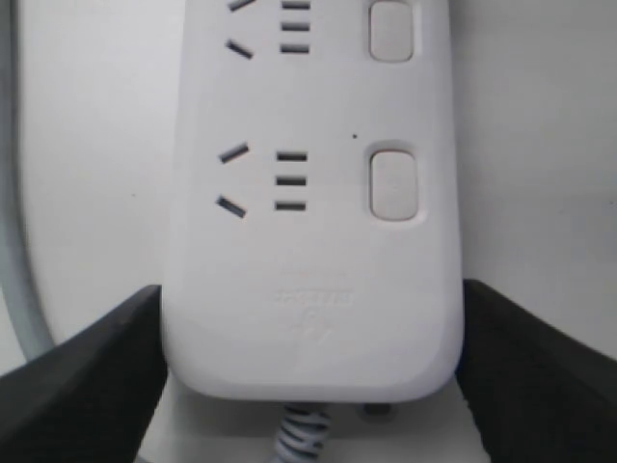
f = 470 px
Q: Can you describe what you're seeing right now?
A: I see a white power strip with slotted sockets and square switches lying on a pale surface, with dark gripper fingers on either side of its lower end.
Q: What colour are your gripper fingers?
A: They are black or very dark grey.
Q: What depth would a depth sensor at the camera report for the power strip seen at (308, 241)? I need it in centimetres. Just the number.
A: 10.7
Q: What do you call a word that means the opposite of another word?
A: It is called an antonym.
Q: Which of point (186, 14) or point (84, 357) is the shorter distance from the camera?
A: point (84, 357)
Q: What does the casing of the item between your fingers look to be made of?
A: Hard, smooth plastic.
